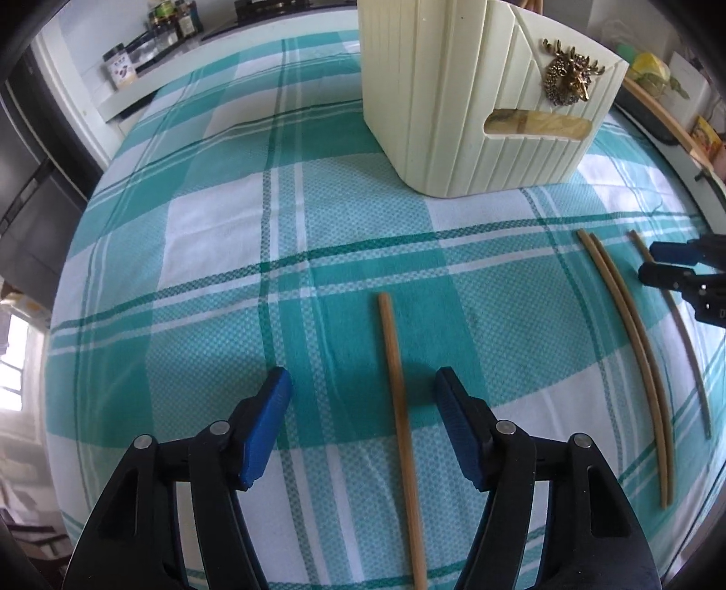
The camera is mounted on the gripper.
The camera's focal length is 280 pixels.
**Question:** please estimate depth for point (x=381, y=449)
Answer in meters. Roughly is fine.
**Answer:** approx. 0.11 meters

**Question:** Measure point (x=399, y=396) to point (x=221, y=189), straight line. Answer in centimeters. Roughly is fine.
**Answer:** approx. 18 centimeters

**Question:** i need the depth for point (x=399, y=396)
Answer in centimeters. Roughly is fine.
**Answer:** approx. 12 centimeters

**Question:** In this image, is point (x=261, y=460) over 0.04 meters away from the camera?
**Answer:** yes

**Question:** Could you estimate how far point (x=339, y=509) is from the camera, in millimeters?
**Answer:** approx. 98 millimeters

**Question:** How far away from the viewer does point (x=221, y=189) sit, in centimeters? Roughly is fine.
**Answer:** approx. 18 centimeters

